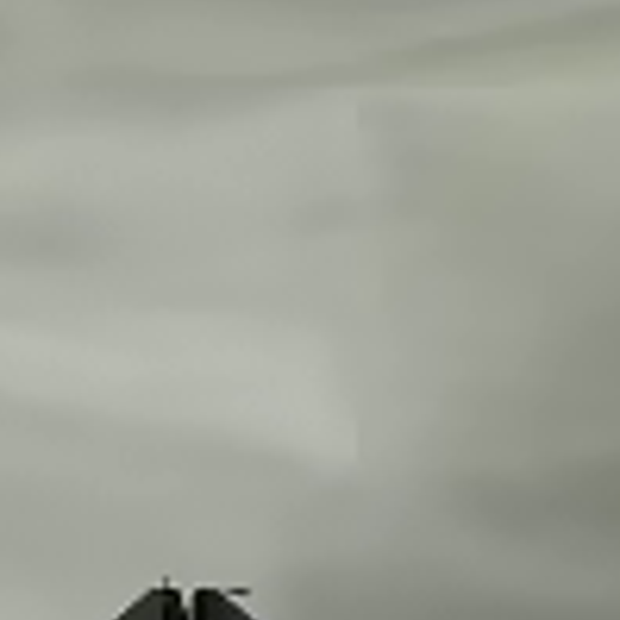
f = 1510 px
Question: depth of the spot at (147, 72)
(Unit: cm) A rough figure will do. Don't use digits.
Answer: twenty-six centimetres

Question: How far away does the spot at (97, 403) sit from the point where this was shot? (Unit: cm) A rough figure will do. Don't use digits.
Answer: twenty-six centimetres

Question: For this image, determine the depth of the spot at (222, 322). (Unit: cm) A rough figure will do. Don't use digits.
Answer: twenty-seven centimetres

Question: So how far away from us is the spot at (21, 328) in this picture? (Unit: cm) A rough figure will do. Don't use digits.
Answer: twenty-five centimetres

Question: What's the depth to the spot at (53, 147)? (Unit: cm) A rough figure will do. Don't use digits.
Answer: twenty-five centimetres

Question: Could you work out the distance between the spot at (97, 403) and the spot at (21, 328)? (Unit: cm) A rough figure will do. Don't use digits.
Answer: two centimetres

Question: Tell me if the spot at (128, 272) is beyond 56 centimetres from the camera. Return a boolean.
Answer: false

